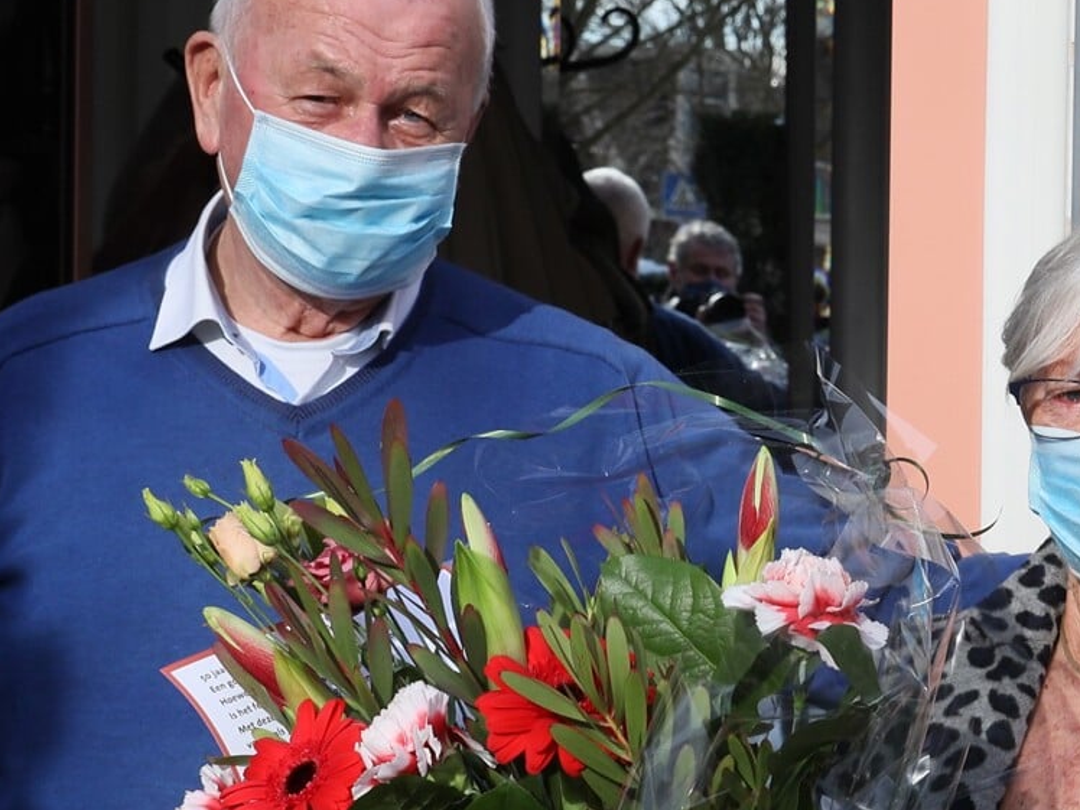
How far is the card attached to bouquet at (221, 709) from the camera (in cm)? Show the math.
Edges: (184, 658), (252, 752)
Physical size ≈ 10.4 cm
Apparent size = √((252 − 184)² + (752 − 658)²) = 116 px
Focal length ≈ 2420 px
Distance = focal length × physical size / apparent size = 2420 × 10.4 / 116 = 217.0 cm
